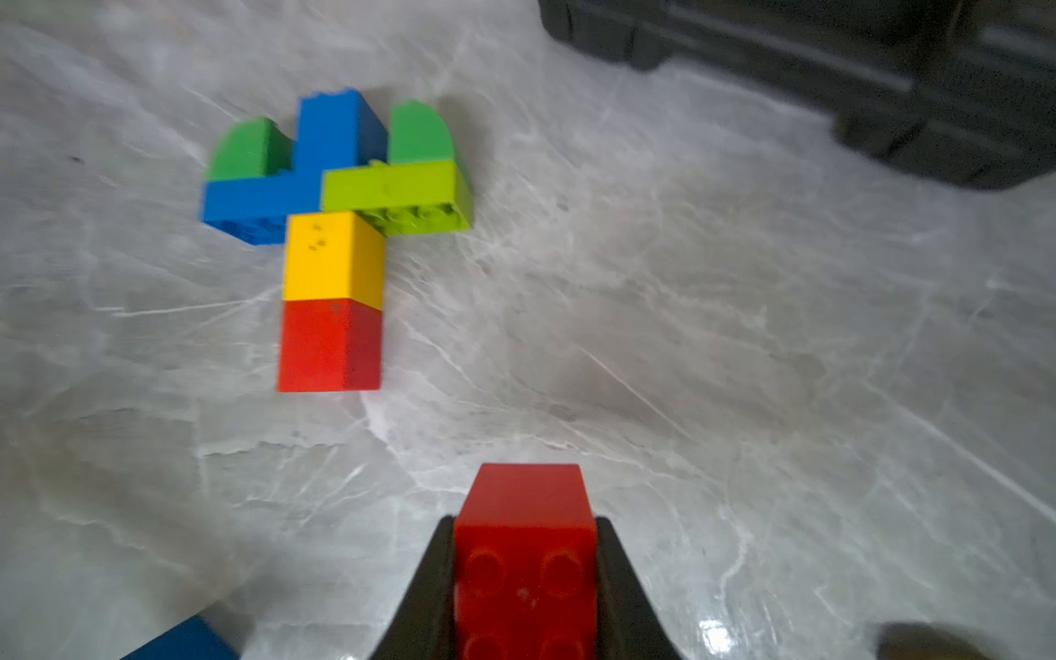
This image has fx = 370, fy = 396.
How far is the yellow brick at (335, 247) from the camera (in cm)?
16.3
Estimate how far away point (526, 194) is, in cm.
19.6
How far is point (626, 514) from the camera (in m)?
0.168
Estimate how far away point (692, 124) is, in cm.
19.2
